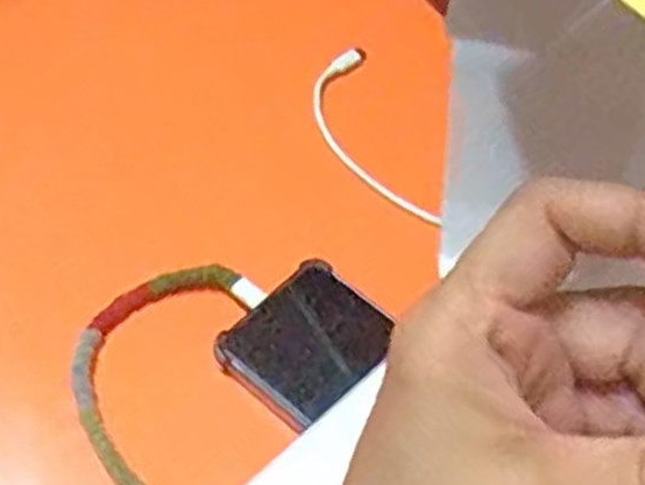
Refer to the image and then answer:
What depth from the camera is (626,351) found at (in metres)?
0.21

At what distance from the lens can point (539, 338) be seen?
0.20m

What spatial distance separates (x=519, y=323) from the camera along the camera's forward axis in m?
0.20

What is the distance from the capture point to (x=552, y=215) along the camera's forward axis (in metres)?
0.20

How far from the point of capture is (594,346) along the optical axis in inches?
8.14

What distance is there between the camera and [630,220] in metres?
0.19

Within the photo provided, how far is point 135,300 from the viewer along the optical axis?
1.573 ft

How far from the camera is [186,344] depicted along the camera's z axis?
0.47 meters

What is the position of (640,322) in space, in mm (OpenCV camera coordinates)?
(69, 17, 207)

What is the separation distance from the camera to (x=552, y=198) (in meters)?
0.20
